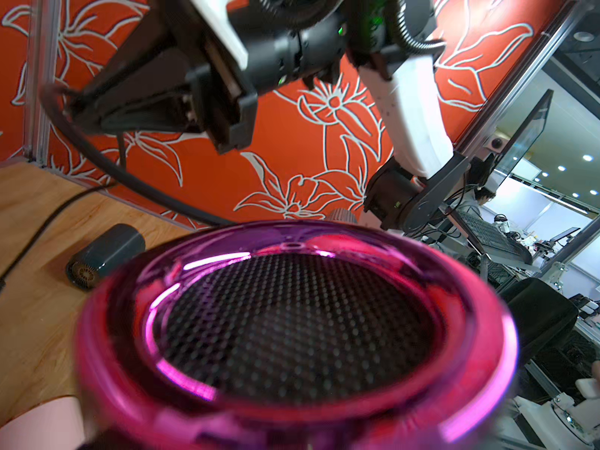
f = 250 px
How far into the scene is point <194, 48>, counting from the camera (cm)? -> 14.3 centimetres
Determine whether point <288, 116> is positioned farther from the camera than point <305, 35>. Yes or no? -> Yes
For point <250, 80> and point <578, 413>, whose distance to the camera is larger? -> Point <578, 413>
